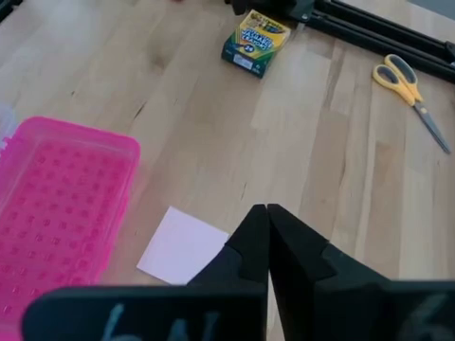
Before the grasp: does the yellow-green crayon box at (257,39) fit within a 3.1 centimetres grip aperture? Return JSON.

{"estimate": false}

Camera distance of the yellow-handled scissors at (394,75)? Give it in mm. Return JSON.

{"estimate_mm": 520}

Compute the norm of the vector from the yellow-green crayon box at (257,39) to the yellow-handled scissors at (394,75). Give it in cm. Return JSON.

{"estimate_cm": 24.8}

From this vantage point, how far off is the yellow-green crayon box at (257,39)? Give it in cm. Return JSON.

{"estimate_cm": 46.2}

